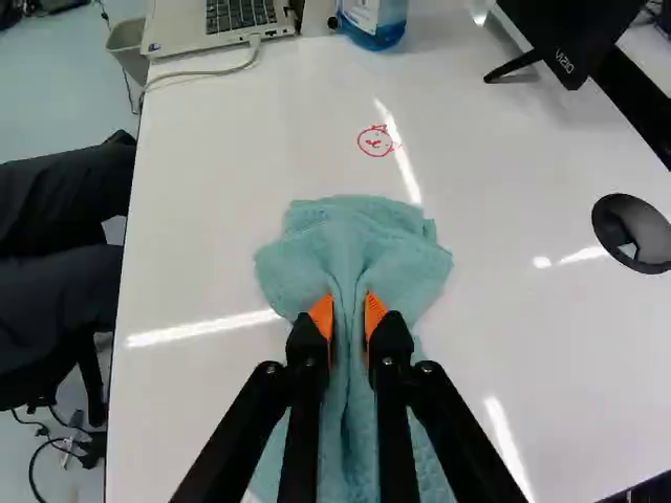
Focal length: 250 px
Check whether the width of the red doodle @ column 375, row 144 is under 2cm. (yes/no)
no
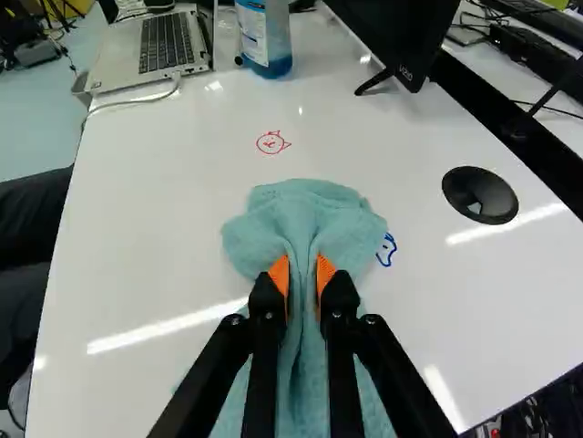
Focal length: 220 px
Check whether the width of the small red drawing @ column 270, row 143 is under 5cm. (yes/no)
yes
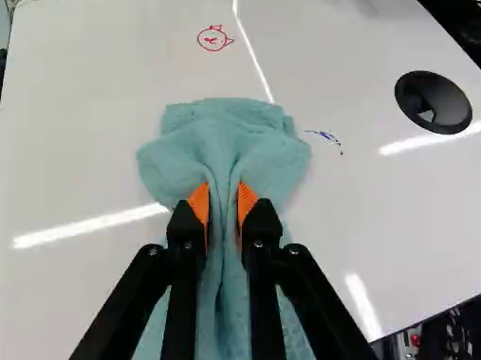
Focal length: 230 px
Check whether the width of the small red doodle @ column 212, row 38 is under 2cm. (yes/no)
no
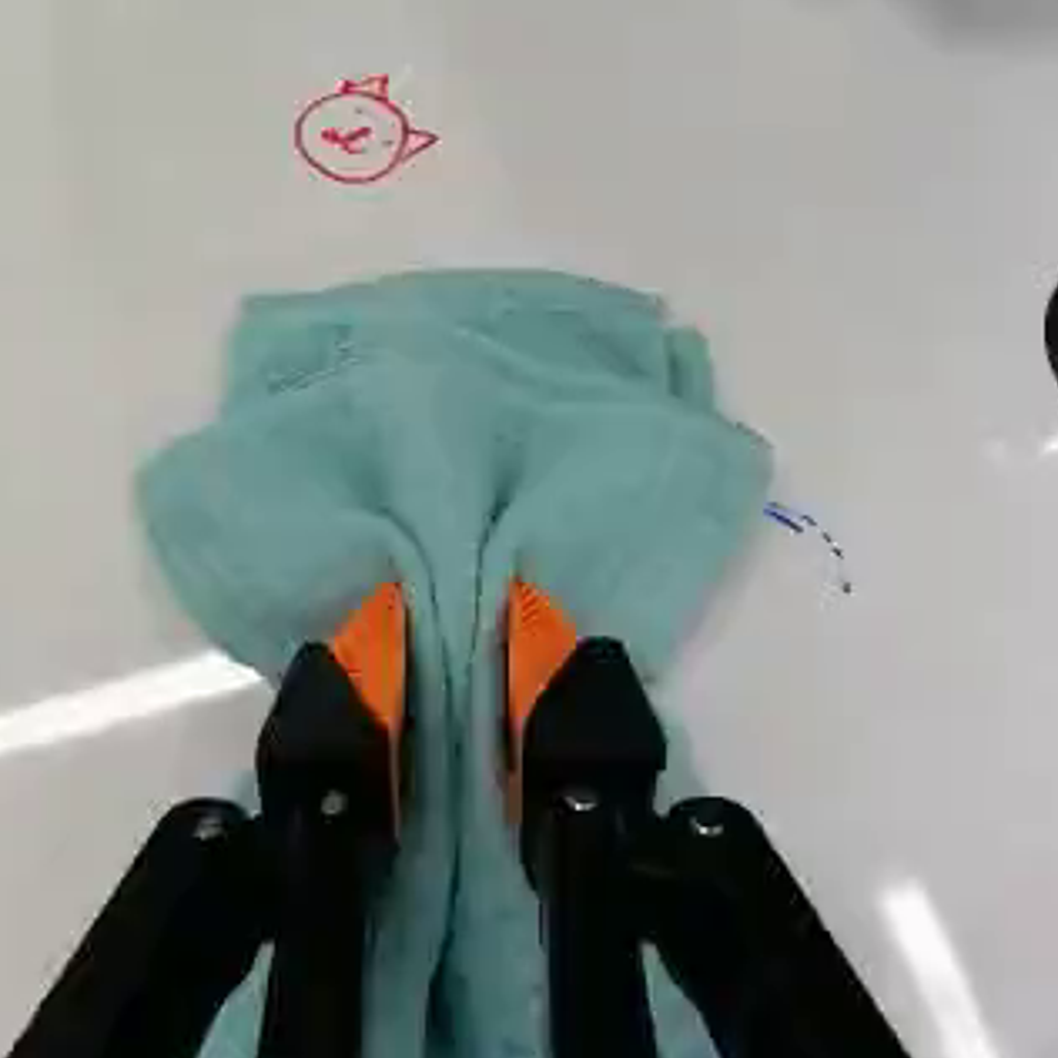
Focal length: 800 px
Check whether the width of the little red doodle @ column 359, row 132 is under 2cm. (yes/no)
no
